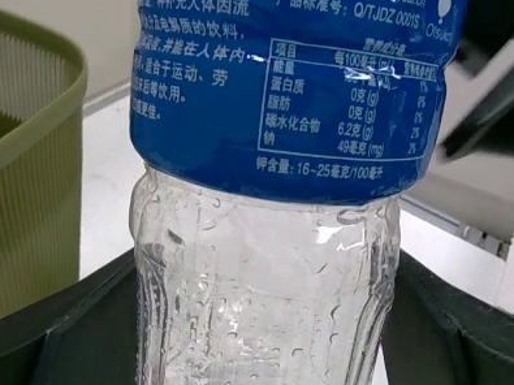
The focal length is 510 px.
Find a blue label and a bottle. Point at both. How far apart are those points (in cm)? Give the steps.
Blue label: at (301, 24), depth: about 8.2 cm
Bottle: at (289, 72), depth: about 8.4 cm
Difference across the image: about 0.8 cm
Depth difference = 8.4 - 8.2 = 0.2 cm
Straight-line distance = sqrt(difference across the image^2 + depth difference^2) = sqrt(0.8^2 + 0.2^2) = 0.8 cm
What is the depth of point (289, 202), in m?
0.094
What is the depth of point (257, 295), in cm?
10.2
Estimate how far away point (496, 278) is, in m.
0.747
